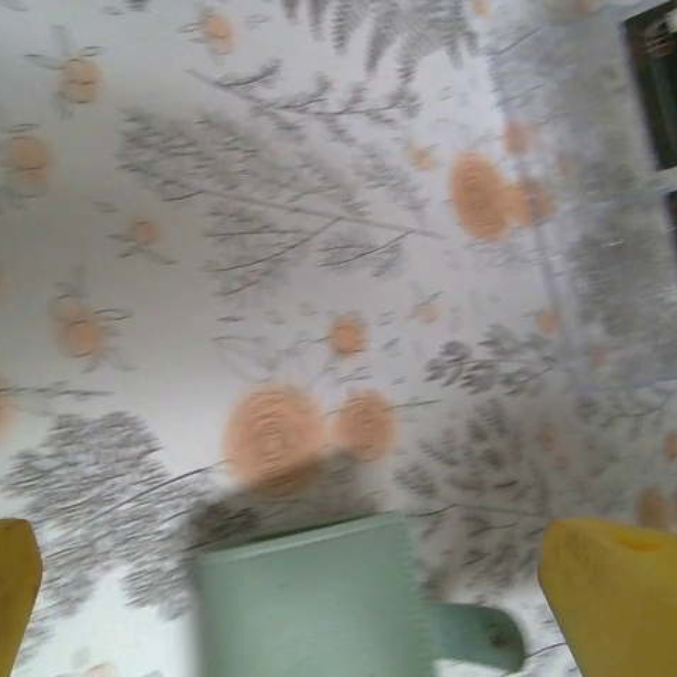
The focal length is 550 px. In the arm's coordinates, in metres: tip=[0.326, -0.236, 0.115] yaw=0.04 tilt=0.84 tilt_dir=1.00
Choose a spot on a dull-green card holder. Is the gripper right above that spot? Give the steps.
Dull-green card holder: at (318, 602)
Spot straight below the gripper: (141, 502)
Gap right in the image ≈ 0.047 m
Gap up in the image ≈ -0.030 m
Image right, in the arm's axes = (cos(yaw), sin(yaw)) = (cos(0.04), sin(0.04)) = (0.999, 0.040)
Image up, in the arm's axes = (-sin(yaw), cos(yaw)) = (-0.040, 0.999)
Move = gap right × image right + gap up × image up = 0.047 × (0.999, 0.040) + (-0.030) × (-0.040, 0.999) = (0.048, -0.028) m
Goal = tip + move = (0.326, -0.236) + (0.048, -0.028) = (0.374, -0.264) m
Distance to move = √(0.048² + (-0.028)²) = 0.056 m
Lined up (within 0.02 m)? 0.056 ≥ 0.02, so no
